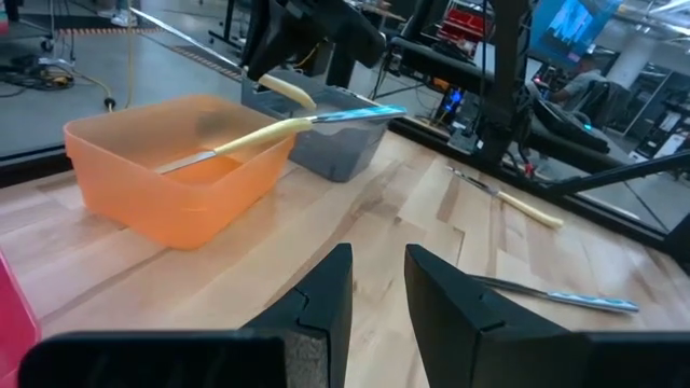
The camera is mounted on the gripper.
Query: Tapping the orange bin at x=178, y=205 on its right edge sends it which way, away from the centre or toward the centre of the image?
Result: away from the centre
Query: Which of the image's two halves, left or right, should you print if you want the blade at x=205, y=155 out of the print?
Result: right
